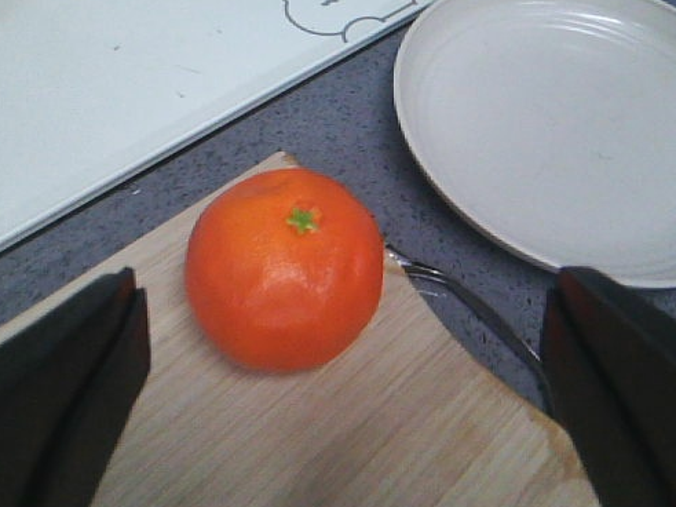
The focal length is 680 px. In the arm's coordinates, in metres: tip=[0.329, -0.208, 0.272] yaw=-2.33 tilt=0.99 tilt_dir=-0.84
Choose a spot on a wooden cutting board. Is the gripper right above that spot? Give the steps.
Wooden cutting board: at (402, 427)
Spot straight below the gripper: (281, 498)
Gap right in the picture ≈ 0.042 m
Gap up in the picture ≈ 0.024 m
Picture right, in the arm's axes = (cos(yaw), sin(yaw)) = (cos(-2.33), sin(-2.33)) = (-0.688, -0.725)
Picture up, in the arm's axes = (-sin(yaw), cos(yaw)) = (0.725, -0.688)
Move = gap right × picture right + gap up × picture up = 0.042 × (-0.688, -0.725) + 0.024 × (0.725, -0.688) = (-0.011, -0.047) m
Target = tip + move = (0.329, -0.208) + (-0.011, -0.047) = (0.318, -0.255) m
Length of the move = √((-0.011)² + (-0.047)²) = 0.048 m
Lined up (within 0.02 m)? 0.048 ≥ 0.02, so no
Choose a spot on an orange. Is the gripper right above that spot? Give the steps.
Orange: at (282, 276)
Spot straight below the gripper: (281, 498)
Gap right in the picture ≈ -0.007 m
Gap up in the picture ≈ 0.057 m
Picture right, in the arm's axes = (cos(yaw), sin(yaw)) = (cos(-2.33), sin(-2.33)) = (-0.688, -0.725)
Picture up, in the arm's axes = (-sin(yaw), cos(yaw)) = (0.725, -0.688)
Move = gap right × picture right + gap up × picture up = -0.007 × (-0.688, -0.725) + 0.057 × (0.725, -0.688) = (0.046, -0.034) m
Target = tip + move = (0.329, -0.208) + (0.046, -0.034) = (0.375, -0.242) m
Length of the move = √(0.046² + (-0.034)²) = 0.057 m
Lined up (within 0.02 m)? 0.057 ≥ 0.02, so no
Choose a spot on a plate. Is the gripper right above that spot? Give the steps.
Plate: at (580, 117)
Spot straight below the gripper: (281, 498)
Gap right in the picture ≈ 0.147 m
Gap up in the picture ≈ 0.191 m
Picture right, in the arm's axes = (cos(yaw), sin(yaw)) = (cos(-2.33), sin(-2.33)) = (-0.688, -0.725)
Picture up, in the arm's axes = (-sin(yaw), cos(yaw)) = (0.725, -0.688)
Move = gap right × picture right + gap up × picture up = 0.147 × (-0.688, -0.725) + 0.191 × (0.725, -0.688) = (0.037, -0.238) m
Target = tip + move = (0.329, -0.208) + (0.037, -0.238) = (0.366, -0.446) m
Length of the move = √(0.037² + (-0.238)²) = 0.241 m
Lined up (within 0.02 m)? 0.241 ≥ 0.02, so no
